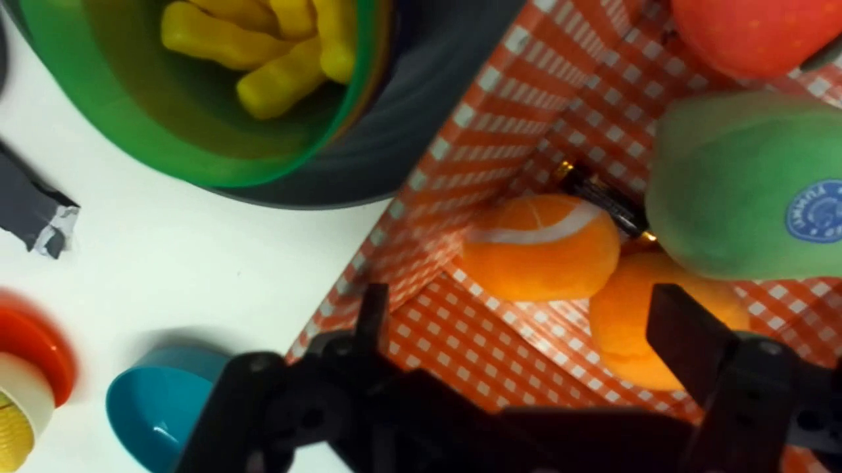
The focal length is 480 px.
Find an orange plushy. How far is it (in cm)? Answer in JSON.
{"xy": [542, 242], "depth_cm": 17.7}
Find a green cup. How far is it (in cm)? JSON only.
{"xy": [153, 96], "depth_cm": 13.0}
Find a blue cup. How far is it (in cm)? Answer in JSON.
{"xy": [159, 393], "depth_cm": 32.7}
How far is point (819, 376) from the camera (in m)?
0.111
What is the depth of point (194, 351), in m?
0.298
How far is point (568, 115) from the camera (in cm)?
20.1
